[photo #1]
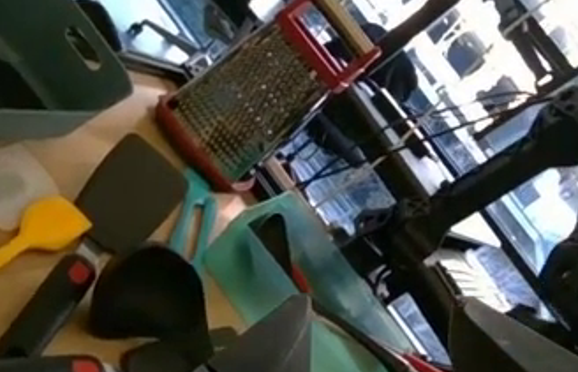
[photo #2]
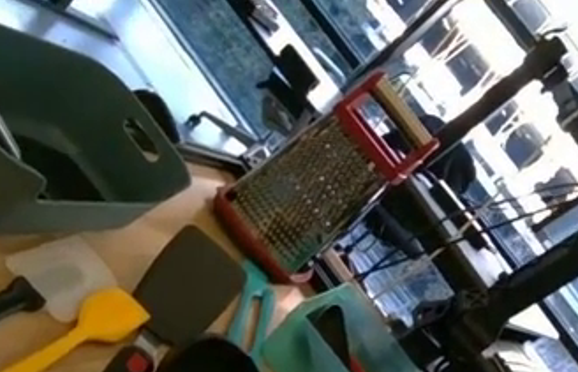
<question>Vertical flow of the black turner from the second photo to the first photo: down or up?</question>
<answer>Up.</answer>
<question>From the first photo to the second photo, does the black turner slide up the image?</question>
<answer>No.</answer>
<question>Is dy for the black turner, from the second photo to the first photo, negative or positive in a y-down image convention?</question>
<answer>Negative.</answer>
